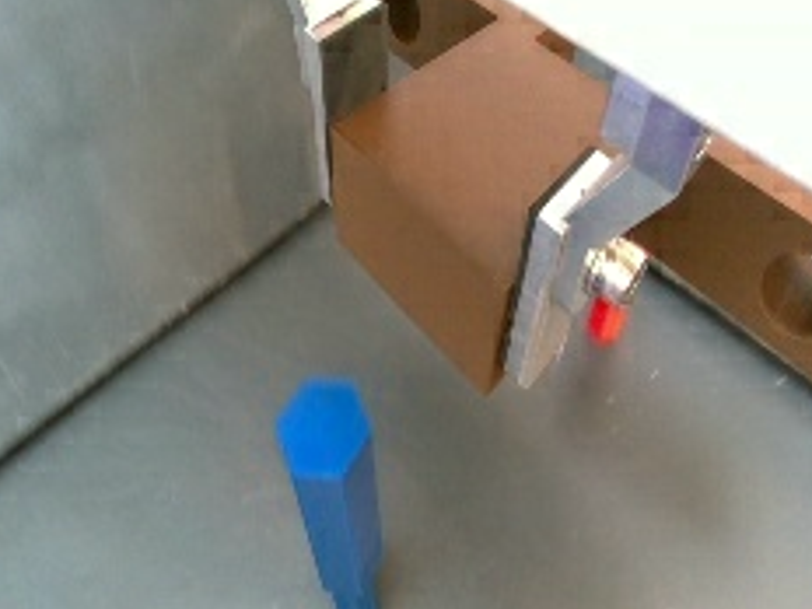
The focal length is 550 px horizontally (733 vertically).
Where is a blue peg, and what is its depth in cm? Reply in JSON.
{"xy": [337, 516], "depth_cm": 13.4}
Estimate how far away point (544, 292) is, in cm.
11.7
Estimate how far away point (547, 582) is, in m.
0.212
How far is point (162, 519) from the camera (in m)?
0.228
